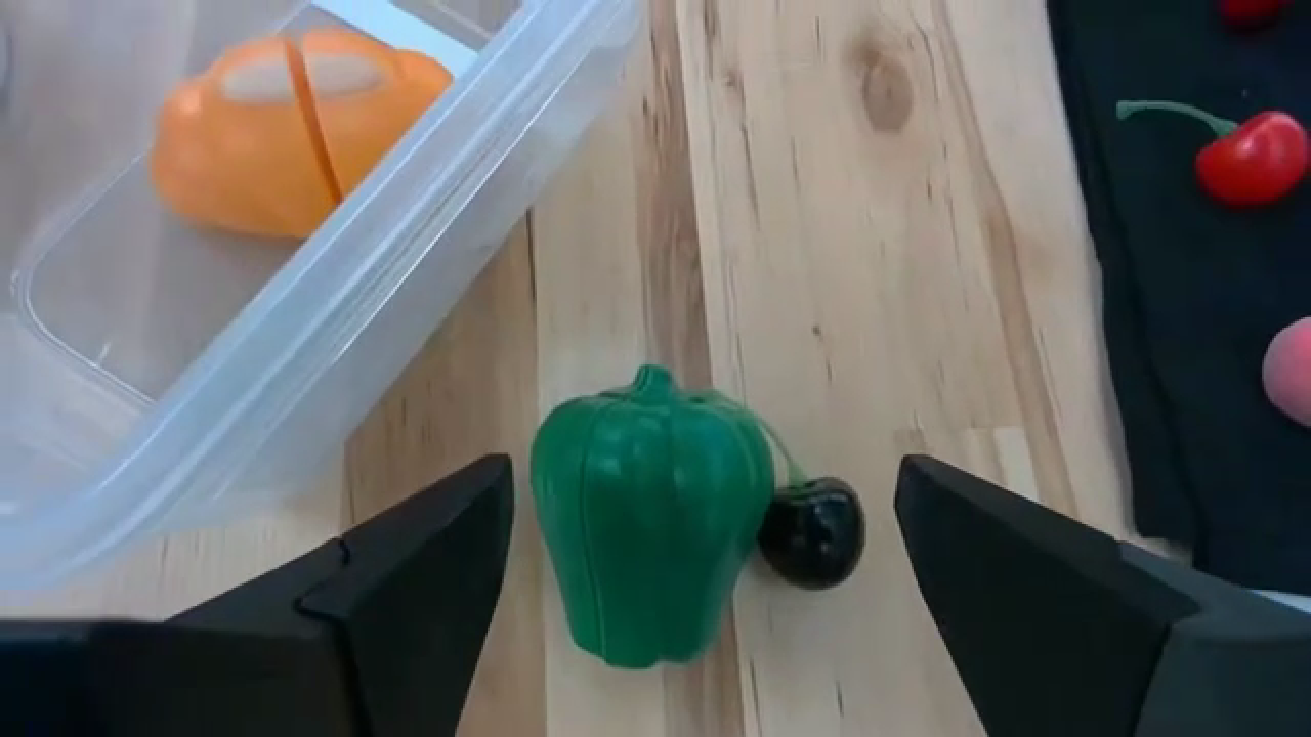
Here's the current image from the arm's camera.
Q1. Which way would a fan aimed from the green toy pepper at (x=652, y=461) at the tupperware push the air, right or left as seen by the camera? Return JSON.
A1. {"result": "left"}

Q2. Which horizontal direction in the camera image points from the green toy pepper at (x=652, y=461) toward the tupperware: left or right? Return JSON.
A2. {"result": "left"}

